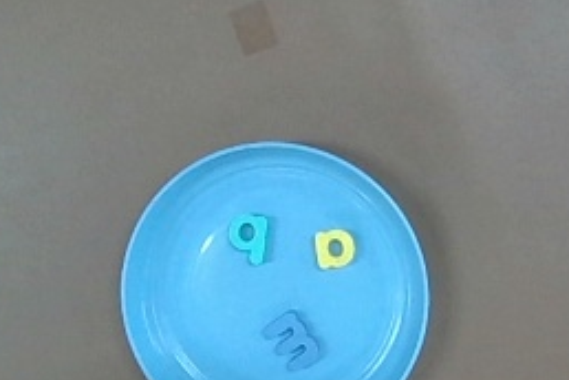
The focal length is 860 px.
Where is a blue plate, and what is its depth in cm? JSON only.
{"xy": [274, 281], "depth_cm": 56.6}
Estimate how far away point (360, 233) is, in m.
0.559
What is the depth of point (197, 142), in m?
0.560
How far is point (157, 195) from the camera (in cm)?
54.0
